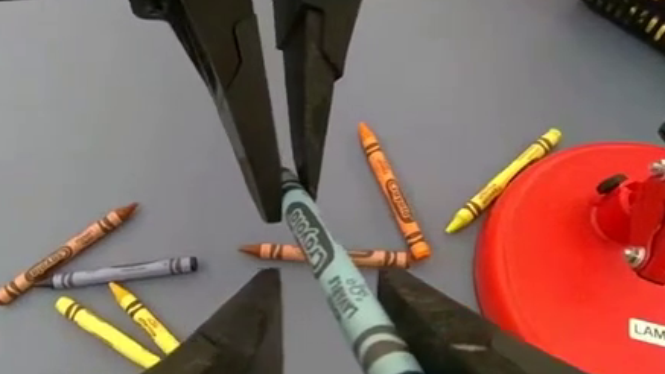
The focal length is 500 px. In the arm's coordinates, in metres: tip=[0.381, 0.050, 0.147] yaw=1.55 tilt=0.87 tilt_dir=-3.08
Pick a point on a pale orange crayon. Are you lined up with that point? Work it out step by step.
Pale orange crayon: pixel (419, 245)
Where the gripper would land if lowered straight down: (328, 299)
Error right in the image ≈ 0.048 m
Error up in the image ≈ 0.076 m
Image right, in the arm's axes = (cos(yaw), sin(yaw)) = (cos(1.55), sin(1.55)) = (0.021, 1.000)
Image up, in the arm's axes = (-sin(yaw), cos(yaw)) = (-1.000, 0.021)
Move = error right * image right + error up * image up = 0.048 * (0.021, 1.000) + 0.076 * (-1.000, 0.021) = (-0.075, 0.050) m
New position = tip + move = (0.381, 0.050) + (-0.075, 0.050) = (0.306, 0.100) m
Length of the move = sqrt((-0.075)^2 + 0.050^2) = 0.090 m
Lined up (within 0.02 m)? 0.090 >= 0.02, so no
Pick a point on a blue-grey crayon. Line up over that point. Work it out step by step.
Blue-grey crayon: pixel (391, 367)
Where the gripper would land if lowered straight down: (328, 299)
Error right in the image ≈ 0.009 m
Error up in the image ≈ -0.020 m
Image right, in the arm's axes = (cos(yaw), sin(yaw)) = (cos(1.55), sin(1.55)) = (0.021, 1.000)
Image up, in the arm's axes = (-sin(yaw), cos(yaw)) = (-1.000, 0.021)
Move = error right * image right + error up * image up = 0.009 * (0.021, 1.000) + (-0.020) * (-1.000, 0.021) = (0.020, 0.009) m
New position = tip + move = (0.381, 0.050) + (0.020, 0.009) = (0.401, 0.059) m
Length of the move = sqrt(0.020^2 + 0.009^2) = 0.022 m
Lined up before the move (within 0.02 m)? 0.022 >= 0.02, so no
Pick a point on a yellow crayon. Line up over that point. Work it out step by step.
Yellow crayon: pixel (540, 148)
Where the gripper would land if lowered straight down: (328, 299)
Error right in the image ≈ 0.123 m
Error up in the image ≈ 0.133 m
Image right, in the arm's axes = (cos(yaw), sin(yaw)) = (cos(1.55), sin(1.55)) = (0.021, 1.000)
Image up, in the arm's axes = (-sin(yaw), cos(yaw)) = (-1.000, 0.021)
Move = error right * image right + error up * image up = 0.123 * (0.021, 1.000) + 0.133 * (-1.000, 0.021) = (-0.130, 0.126) m
New position = tip + move = (0.381, 0.050) + (-0.130, 0.126) = (0.251, 0.176) m
Length of the move = sqrt((-0.130)^2 + 0.126^2) = 0.181 m
Lined up before the move (within 0.02 m)? 0.181 >= 0.02, so no
